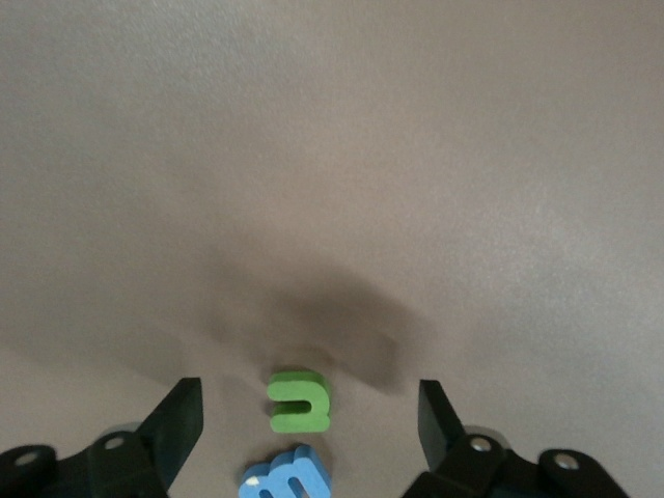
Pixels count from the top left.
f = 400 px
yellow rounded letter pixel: yellow rounded letter not found
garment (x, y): not in this picture
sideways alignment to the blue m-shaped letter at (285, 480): left by 0.4 inches
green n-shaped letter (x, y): (300, 400)
